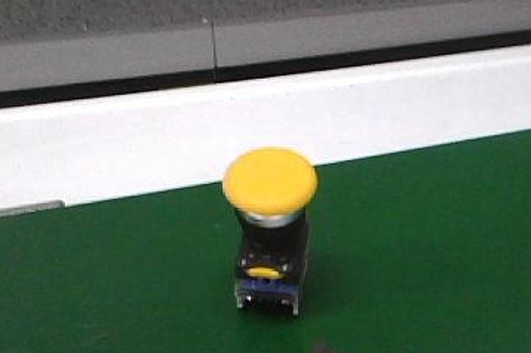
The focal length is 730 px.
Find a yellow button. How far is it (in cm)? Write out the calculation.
Position in the image: (272, 181)
Endpoints: (223, 181), (316, 181)
Size in pixels = 316 - 223 = 93 px
Real size ≈ 3.7 cm
Depth = focal length * real size / size in pixels = 730 * 3.7 / 93 = 29.0 cm
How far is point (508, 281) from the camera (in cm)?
35.4
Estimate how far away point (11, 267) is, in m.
0.36
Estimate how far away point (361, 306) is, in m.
0.34
